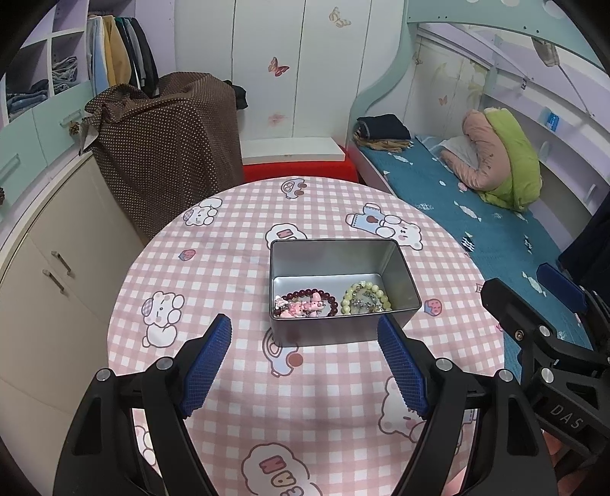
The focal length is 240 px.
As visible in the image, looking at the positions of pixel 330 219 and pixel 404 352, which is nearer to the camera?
pixel 404 352

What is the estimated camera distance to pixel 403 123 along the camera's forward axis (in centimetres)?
145.7

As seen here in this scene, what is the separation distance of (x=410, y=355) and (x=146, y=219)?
3.683 ft

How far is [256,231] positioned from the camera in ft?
1.186

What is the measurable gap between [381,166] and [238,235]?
1.077 meters

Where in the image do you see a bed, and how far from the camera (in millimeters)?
(477, 213), 976 millimeters

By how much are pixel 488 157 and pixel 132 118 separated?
171.4 centimetres

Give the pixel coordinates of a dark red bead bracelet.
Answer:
(324, 295)

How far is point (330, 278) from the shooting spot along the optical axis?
12.07 inches

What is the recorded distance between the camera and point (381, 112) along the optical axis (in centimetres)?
138.2

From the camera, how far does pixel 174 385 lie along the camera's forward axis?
0.210ft

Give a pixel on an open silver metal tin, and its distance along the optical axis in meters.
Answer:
(335, 250), 0.271 meters

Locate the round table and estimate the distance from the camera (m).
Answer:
(213,267), 0.309 m

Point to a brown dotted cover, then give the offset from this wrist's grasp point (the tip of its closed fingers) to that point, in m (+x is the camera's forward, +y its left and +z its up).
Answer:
[167,145], offset (0.514, 0.476, 0.415)

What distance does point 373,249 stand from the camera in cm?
27.5

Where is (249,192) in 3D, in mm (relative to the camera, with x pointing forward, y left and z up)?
(433, 110, 122)

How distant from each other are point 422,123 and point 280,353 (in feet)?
6.214

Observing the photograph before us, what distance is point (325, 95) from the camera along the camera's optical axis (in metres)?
1.273

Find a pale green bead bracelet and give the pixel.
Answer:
(365, 295)

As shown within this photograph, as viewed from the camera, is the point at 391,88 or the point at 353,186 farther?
the point at 391,88

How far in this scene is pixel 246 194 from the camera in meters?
0.428

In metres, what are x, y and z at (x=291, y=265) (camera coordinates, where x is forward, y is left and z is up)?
(0.285, 0.018, -0.011)

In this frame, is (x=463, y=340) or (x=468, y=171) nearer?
(x=463, y=340)
